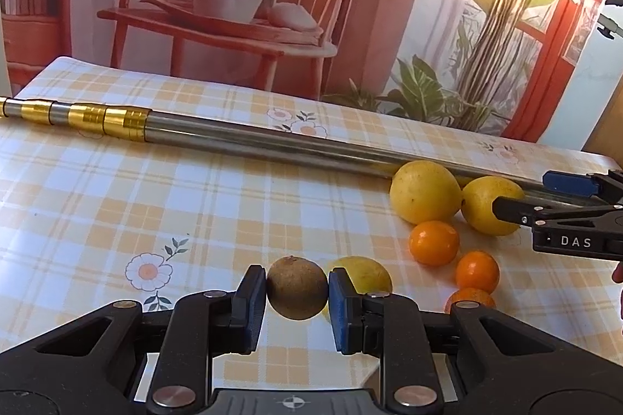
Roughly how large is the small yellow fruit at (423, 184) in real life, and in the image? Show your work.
Physical span ~ 4.9 cm
Endpoints: (421, 160), (428, 220)
Span in the image = sqrt((428 - 421)**2 + (220 - 160)**2) = 60 px
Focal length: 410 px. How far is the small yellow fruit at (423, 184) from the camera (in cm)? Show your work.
Distance = focal length * physical span / span in the image = 410 * 4.9 / 60 = 33.5 cm
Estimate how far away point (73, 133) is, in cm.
34.0
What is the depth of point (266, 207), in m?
0.321
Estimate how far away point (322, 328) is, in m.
0.247
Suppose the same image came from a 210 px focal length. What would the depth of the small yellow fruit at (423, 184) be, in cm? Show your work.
Distance = focal length * physical span / span in the image = 210 * 4.9 / 60 = 17.1 cm
